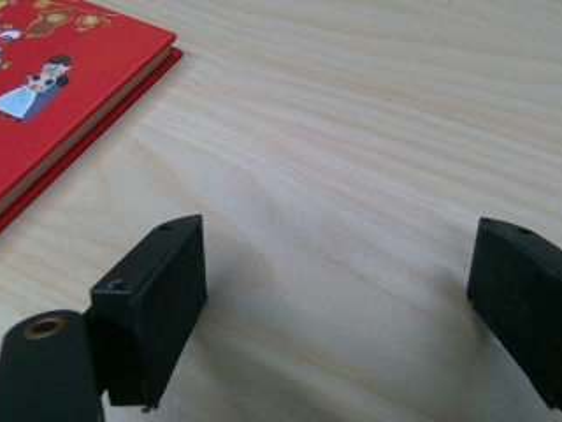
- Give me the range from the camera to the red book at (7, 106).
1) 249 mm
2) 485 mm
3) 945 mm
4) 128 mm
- 4
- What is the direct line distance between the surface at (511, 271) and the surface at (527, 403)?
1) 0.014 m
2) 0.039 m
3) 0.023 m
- 2
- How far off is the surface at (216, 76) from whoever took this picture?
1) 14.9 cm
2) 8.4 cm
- 1
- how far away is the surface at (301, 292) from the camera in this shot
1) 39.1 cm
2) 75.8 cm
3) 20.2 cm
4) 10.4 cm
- 4
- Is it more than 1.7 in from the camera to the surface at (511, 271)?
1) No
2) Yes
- 2
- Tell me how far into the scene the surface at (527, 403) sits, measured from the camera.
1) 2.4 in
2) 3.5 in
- 2
